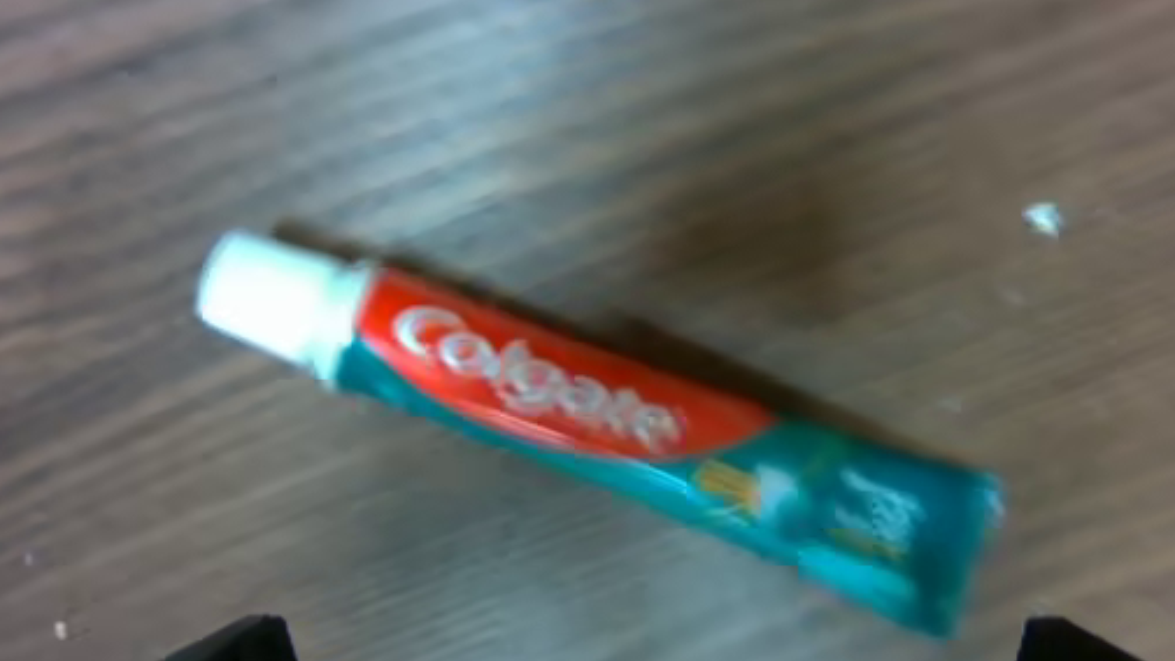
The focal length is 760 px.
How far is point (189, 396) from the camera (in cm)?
13.7
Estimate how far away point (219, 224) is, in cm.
12.8
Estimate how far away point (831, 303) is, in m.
0.139
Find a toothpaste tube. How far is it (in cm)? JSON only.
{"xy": [848, 508], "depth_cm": 13.4}
